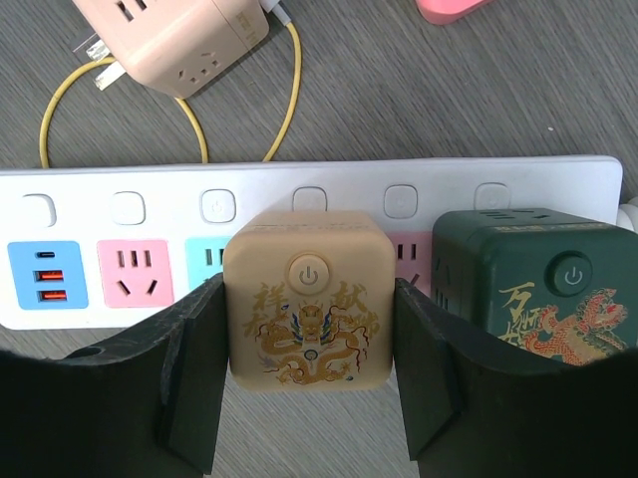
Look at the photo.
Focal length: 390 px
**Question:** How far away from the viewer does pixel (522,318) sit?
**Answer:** Approximately 12.5 centimeters.

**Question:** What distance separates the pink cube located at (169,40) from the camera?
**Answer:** Approximately 14.2 centimeters.

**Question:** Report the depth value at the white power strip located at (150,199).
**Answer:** Approximately 17.6 centimeters.

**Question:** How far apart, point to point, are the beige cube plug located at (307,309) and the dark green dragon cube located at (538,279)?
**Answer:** Approximately 7.4 centimeters.

